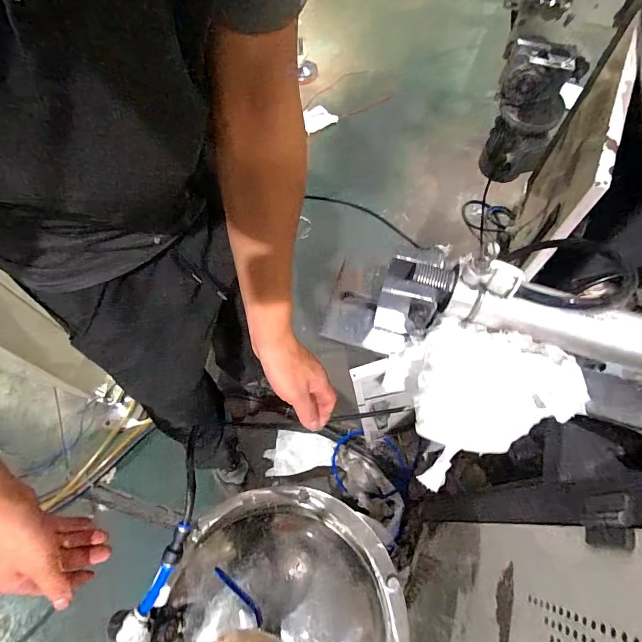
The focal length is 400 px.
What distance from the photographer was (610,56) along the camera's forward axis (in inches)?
23.41

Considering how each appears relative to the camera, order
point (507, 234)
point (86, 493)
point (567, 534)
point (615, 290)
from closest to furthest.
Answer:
point (567, 534)
point (615, 290)
point (86, 493)
point (507, 234)

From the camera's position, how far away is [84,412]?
1184 mm

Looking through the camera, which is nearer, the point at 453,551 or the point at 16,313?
the point at 453,551

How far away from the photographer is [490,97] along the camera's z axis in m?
1.751

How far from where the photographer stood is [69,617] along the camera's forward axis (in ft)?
3.189

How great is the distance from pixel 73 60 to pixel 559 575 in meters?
0.551

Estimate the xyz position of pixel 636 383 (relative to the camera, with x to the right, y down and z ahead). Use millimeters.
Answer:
(232, 46, 291)

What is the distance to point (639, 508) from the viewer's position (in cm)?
28.5

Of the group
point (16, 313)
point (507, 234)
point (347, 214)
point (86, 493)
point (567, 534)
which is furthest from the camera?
point (347, 214)

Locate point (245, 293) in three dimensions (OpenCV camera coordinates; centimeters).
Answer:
(-7.8, -2.8, 41.9)

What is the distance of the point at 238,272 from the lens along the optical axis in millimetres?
416

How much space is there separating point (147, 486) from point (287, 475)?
37.9 cm

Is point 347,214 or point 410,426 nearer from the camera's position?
point 410,426

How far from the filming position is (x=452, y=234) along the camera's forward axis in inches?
59.85

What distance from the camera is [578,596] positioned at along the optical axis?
1.062 ft

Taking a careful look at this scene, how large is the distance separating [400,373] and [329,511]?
1.065 feet

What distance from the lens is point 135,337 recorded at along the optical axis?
52.1cm

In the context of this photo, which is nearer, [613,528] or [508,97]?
[613,528]

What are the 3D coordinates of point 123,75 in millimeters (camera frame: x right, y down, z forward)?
(-132, -163, 274)

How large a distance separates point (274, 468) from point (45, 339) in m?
0.648

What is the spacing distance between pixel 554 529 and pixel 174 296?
51.2cm

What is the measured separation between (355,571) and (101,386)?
90.1cm
